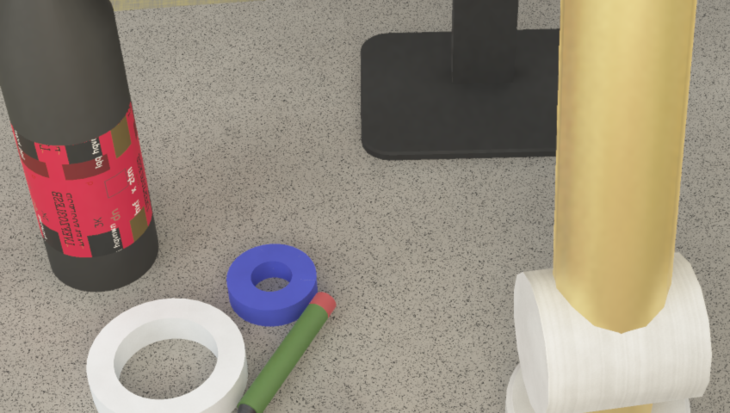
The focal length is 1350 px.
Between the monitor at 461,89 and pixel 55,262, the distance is 39 cm.
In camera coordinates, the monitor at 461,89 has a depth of 121 cm.
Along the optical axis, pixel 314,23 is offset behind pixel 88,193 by 31 cm.
